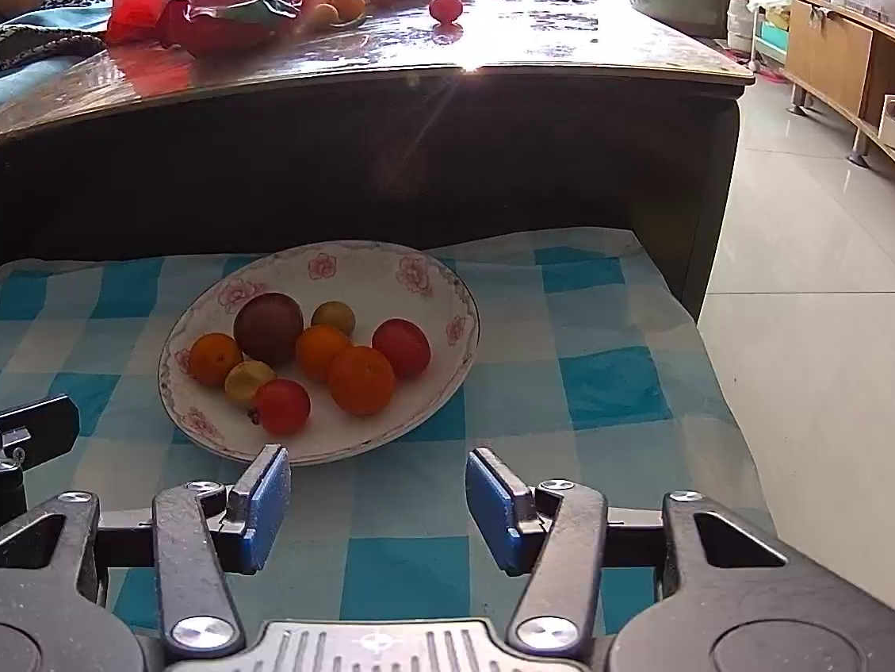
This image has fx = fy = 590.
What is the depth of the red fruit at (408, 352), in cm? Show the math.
True span ≈ 3.4 cm
Opposite edges: (383, 322), (423, 370)
Span in pixels = √((423 − 383)² + (370 − 322)²) = 62 px
Depth = focal length × true span / span in pixels = 590 × 3.4 / 62 = 32.4 cm
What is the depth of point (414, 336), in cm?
31.2
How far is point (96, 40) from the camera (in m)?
0.690
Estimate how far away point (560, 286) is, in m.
0.361
